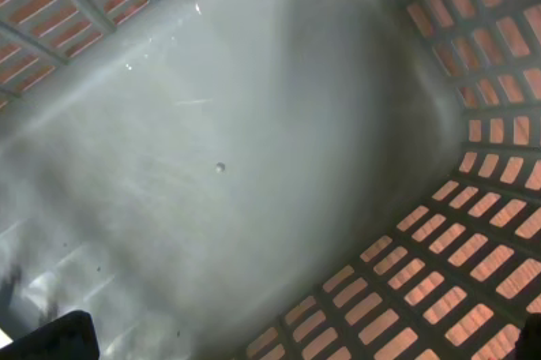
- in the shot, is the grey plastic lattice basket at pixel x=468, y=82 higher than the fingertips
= yes
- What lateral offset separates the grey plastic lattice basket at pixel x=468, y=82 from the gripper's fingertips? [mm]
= right: 119
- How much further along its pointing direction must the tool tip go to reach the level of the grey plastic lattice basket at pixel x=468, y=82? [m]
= 0.246
